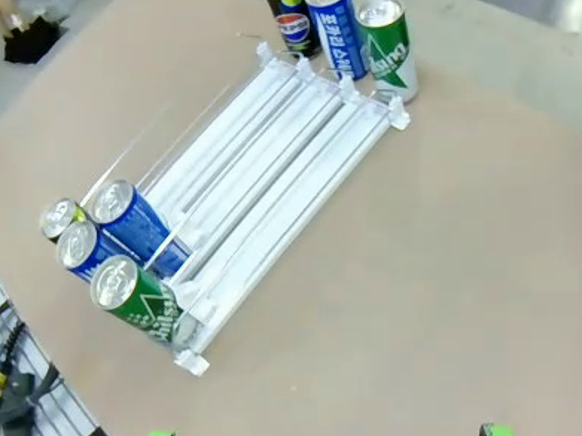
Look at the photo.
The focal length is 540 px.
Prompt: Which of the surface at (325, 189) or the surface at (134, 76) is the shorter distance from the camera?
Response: the surface at (325, 189)

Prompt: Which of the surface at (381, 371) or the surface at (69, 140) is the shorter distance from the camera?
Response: the surface at (381, 371)

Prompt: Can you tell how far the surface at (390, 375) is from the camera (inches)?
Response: ~19.3 inches

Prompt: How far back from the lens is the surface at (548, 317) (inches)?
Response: ~18.3 inches

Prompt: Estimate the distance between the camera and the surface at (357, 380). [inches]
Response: ~19.6 inches

